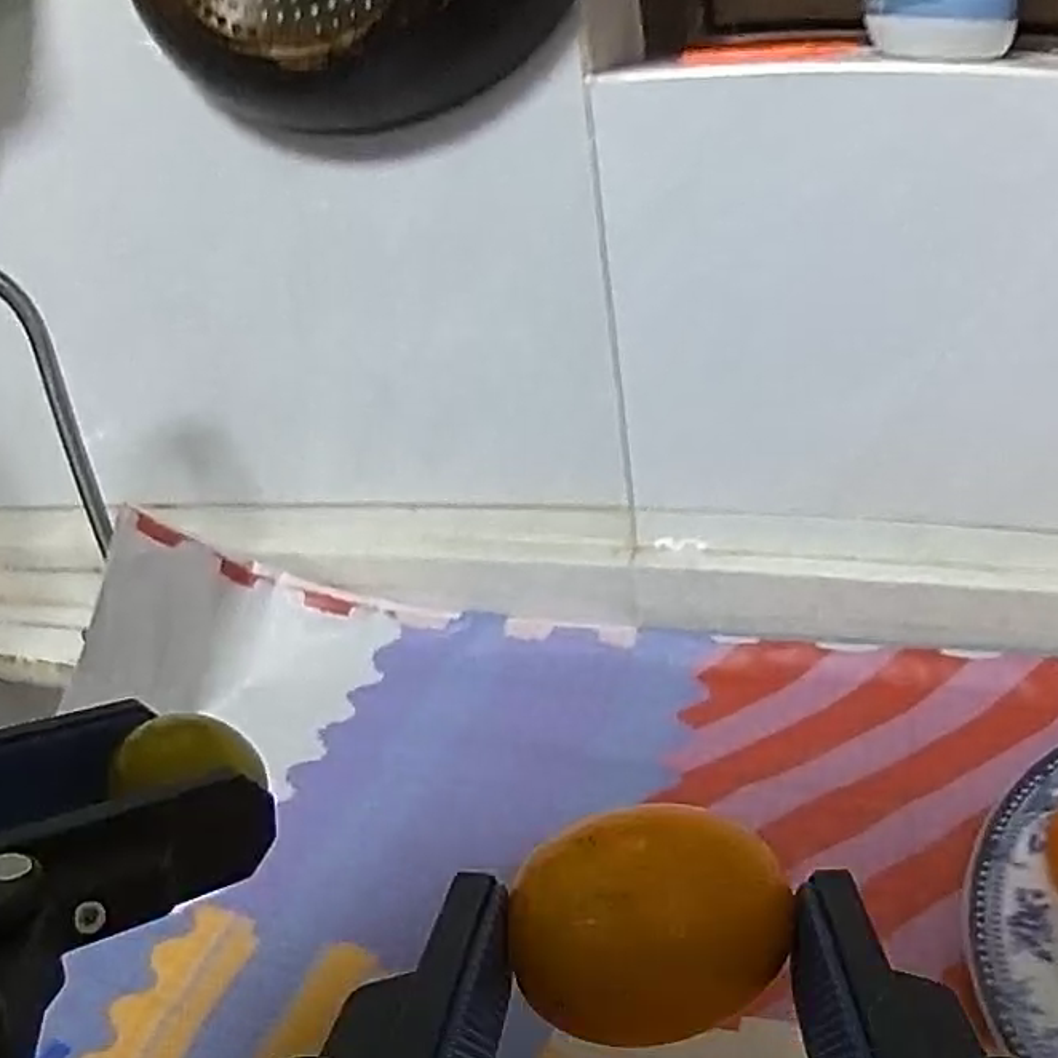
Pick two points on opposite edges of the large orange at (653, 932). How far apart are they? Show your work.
Actual size ≈ 2.9 cm
Opposite edges: (625, 809), (678, 1042)
Size in the image = √((678 - 625)² + (1042 - 809)²) = 239 px
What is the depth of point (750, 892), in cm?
11.1
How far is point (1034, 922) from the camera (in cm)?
28.0
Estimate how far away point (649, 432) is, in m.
0.406
